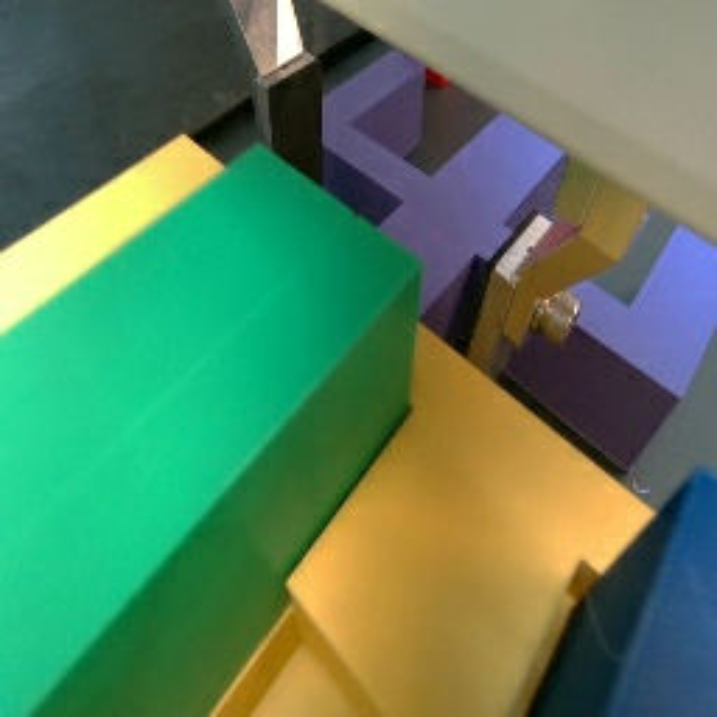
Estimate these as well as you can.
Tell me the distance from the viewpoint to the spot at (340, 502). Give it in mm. 75mm
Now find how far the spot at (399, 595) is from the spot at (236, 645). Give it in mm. 25mm
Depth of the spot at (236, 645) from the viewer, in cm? 6.5cm
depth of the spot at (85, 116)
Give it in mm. 193mm
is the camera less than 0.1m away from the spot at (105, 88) No
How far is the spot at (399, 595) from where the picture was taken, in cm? 6.7cm
